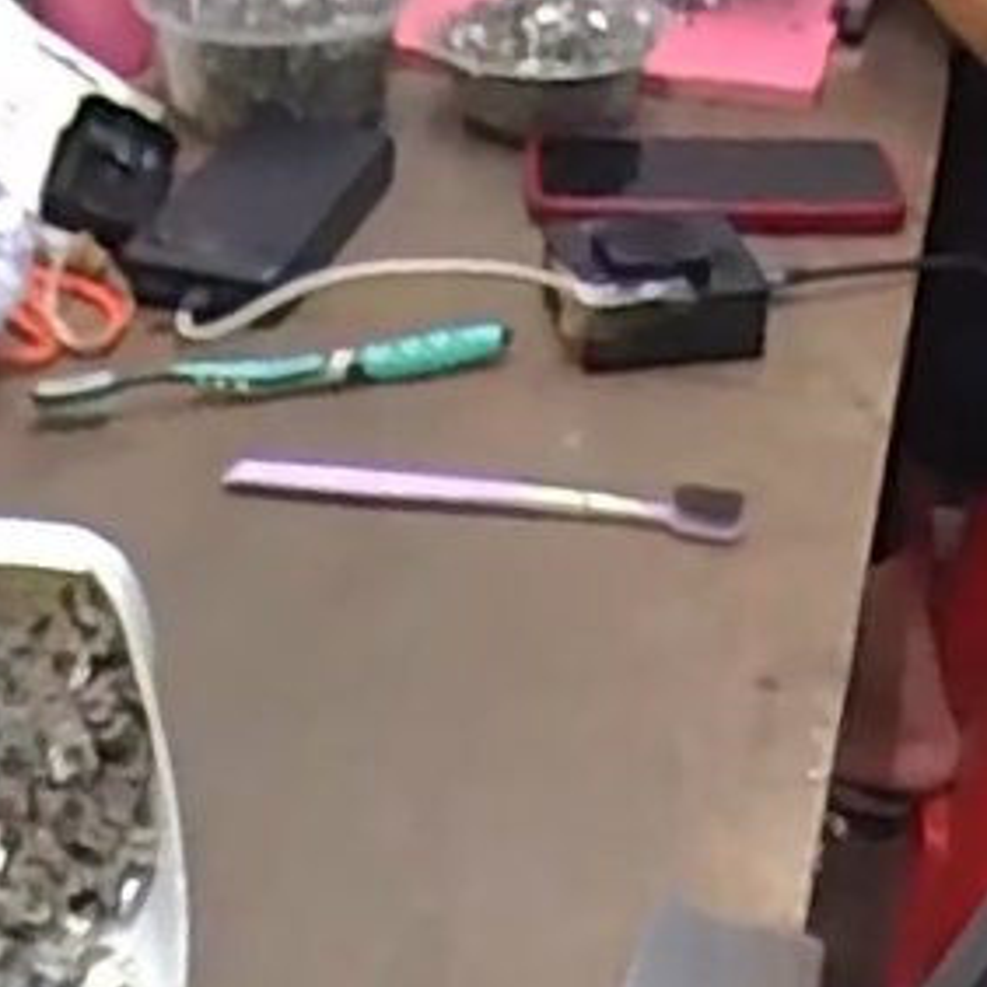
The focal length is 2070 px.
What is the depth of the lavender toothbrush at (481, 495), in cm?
73.3
